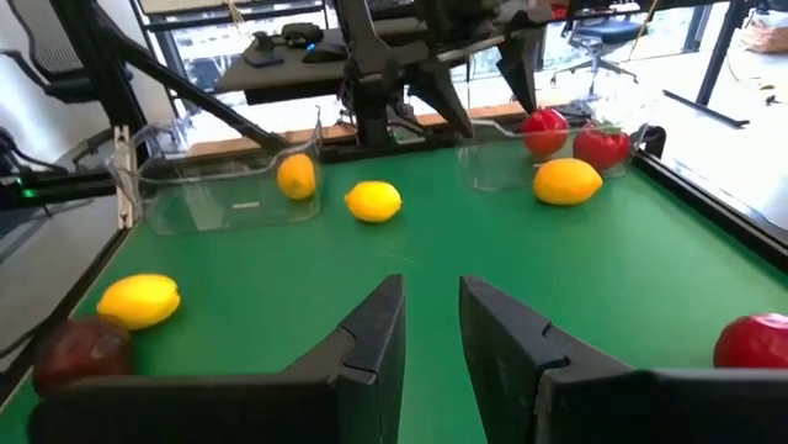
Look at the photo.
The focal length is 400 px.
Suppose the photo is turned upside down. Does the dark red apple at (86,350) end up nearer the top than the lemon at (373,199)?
Yes
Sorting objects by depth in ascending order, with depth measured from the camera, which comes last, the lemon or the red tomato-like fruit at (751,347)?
The lemon
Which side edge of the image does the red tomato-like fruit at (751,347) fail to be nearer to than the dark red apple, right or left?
Left
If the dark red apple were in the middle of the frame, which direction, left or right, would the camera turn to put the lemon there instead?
Right
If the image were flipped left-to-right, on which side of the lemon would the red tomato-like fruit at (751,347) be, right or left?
Left
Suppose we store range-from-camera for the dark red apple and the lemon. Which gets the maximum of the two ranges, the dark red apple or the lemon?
The lemon
